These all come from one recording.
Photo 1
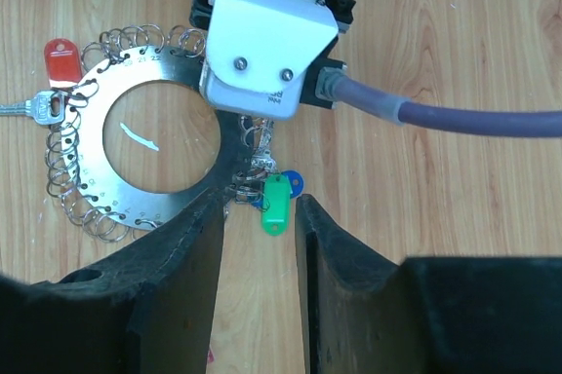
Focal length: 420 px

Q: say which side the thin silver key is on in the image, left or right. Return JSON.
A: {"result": "left"}
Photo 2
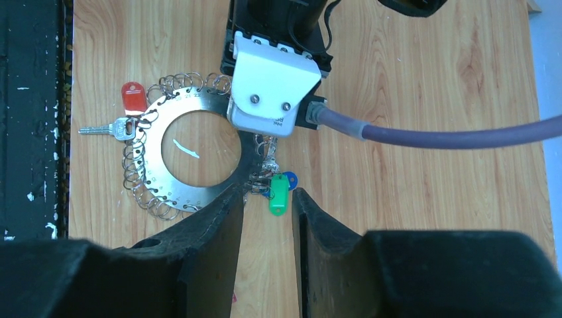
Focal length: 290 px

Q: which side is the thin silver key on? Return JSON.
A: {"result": "left"}
